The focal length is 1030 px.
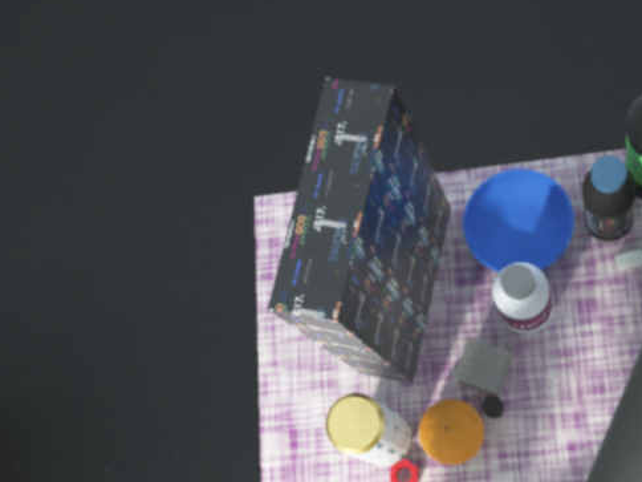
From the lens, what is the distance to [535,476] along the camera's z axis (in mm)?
956

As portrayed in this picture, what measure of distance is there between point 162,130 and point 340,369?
1.280 metres

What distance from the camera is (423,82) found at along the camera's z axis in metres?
2.081

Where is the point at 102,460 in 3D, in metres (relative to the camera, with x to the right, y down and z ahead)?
(-0.427, 0.430, 2.036)

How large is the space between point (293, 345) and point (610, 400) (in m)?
0.321

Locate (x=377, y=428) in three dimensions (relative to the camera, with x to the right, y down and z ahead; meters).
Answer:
(0.048, 0.160, 0.873)

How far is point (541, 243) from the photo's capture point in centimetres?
101.3

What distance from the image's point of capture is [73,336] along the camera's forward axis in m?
2.129

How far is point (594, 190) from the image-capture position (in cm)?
90.1

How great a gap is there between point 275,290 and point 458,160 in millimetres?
1311

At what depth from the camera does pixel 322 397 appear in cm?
103.2

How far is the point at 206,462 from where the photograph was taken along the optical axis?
6.490 feet

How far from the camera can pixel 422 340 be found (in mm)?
1021

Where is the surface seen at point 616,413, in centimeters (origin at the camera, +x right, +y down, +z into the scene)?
(18.3, 10.7, 62.6)

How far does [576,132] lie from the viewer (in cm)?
196.7
